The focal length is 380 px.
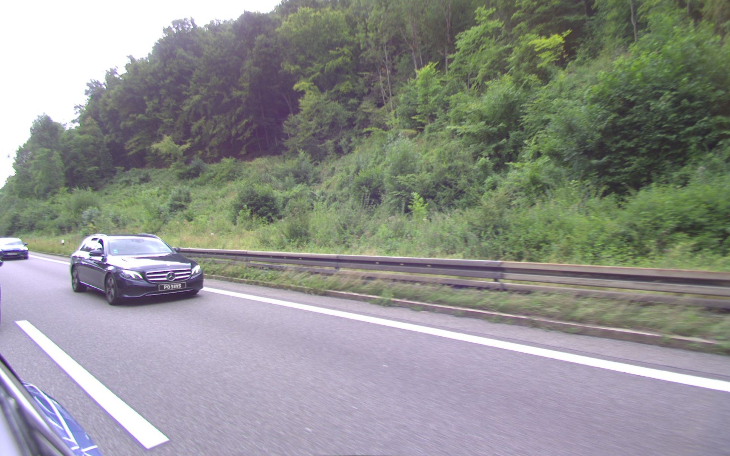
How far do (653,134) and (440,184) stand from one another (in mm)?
13037

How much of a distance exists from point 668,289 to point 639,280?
13.0 inches

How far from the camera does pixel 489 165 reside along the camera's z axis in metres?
22.2

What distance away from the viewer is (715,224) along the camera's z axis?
8.08 meters

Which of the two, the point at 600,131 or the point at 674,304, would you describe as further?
the point at 600,131

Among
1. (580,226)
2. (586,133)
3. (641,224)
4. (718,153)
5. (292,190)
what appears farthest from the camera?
(292,190)

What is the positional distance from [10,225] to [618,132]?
10139 centimetres

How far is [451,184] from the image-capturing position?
24285 mm

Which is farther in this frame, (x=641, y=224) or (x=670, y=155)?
(x=670, y=155)

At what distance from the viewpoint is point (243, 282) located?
10763 millimetres

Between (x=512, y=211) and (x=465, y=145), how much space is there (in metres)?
17.7

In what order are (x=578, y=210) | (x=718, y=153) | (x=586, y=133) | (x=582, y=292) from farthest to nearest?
1. (x=586, y=133)
2. (x=718, y=153)
3. (x=578, y=210)
4. (x=582, y=292)

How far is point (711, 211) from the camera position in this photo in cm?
818

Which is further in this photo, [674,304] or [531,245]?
[531,245]

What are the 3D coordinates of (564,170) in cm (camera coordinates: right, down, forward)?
(856, -230, 1582)

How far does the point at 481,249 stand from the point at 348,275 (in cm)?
472

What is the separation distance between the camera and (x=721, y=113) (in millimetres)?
12359

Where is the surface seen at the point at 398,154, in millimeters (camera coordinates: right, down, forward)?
(2768, -4924, 26699)

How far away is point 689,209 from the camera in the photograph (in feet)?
27.4

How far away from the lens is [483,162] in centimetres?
2206

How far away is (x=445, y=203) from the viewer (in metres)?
23.3

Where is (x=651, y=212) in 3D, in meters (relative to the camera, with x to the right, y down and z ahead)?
(6.77, -0.33, 8.79)

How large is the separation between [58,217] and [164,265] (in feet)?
250
